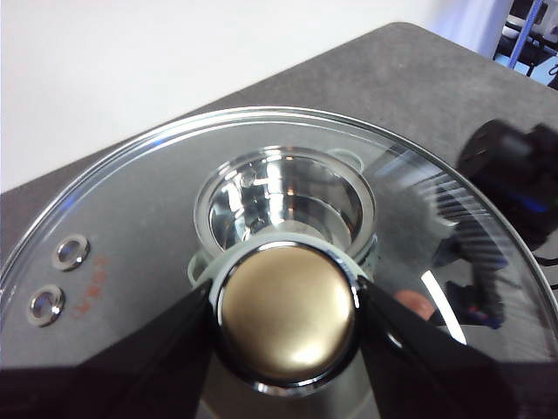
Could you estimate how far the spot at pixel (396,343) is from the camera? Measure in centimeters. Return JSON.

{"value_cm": 9.2}

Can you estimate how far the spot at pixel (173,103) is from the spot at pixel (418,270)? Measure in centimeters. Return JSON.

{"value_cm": 77.2}

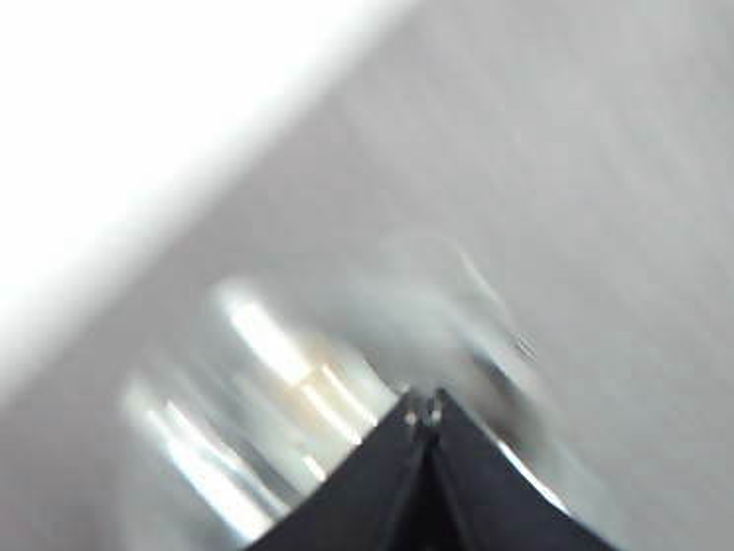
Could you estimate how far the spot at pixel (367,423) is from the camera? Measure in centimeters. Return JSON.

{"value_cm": 45.1}

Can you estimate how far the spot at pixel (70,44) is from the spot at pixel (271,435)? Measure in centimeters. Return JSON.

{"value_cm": 43.5}

